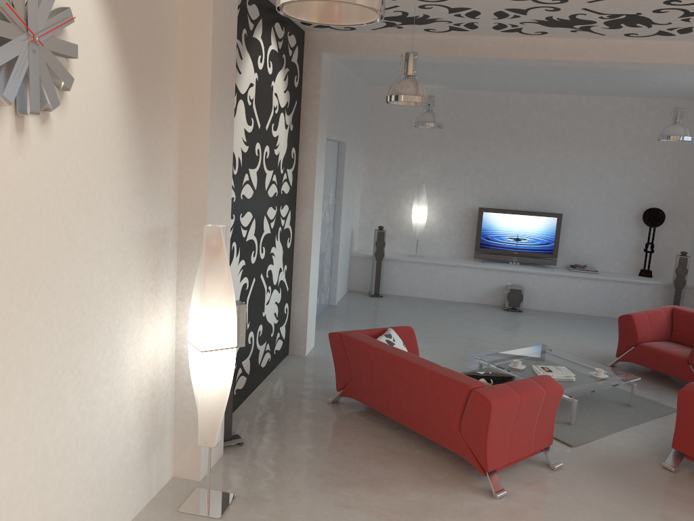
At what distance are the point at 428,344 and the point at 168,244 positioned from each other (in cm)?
450

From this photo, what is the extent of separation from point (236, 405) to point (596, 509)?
294 centimetres

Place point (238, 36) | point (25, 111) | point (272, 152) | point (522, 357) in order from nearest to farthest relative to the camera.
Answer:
point (25, 111), point (238, 36), point (272, 152), point (522, 357)

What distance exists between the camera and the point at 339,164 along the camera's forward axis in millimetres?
8941

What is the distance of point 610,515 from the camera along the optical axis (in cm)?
398

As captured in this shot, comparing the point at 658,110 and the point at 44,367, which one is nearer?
the point at 44,367

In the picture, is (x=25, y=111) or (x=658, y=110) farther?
(x=658, y=110)

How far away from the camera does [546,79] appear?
27.4 feet

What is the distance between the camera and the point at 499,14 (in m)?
5.07

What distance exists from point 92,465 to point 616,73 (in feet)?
24.0

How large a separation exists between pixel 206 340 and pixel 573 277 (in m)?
7.63

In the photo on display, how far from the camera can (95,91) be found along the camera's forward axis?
2.87 metres

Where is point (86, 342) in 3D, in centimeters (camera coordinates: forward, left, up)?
(298, 129, -41)

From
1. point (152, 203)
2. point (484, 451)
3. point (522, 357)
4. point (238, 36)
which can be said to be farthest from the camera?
point (522, 357)

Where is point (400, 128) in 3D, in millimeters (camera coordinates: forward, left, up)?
(10439, -924, 2290)

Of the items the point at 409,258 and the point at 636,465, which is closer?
the point at 636,465

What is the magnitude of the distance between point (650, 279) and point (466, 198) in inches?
126

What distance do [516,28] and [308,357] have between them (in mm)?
3981

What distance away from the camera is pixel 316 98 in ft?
20.8

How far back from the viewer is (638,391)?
6.37 meters

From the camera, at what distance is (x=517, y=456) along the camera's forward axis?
437 centimetres

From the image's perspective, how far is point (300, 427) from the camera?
4.99 m

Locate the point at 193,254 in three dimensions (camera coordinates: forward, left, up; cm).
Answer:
(384, 98, 4)
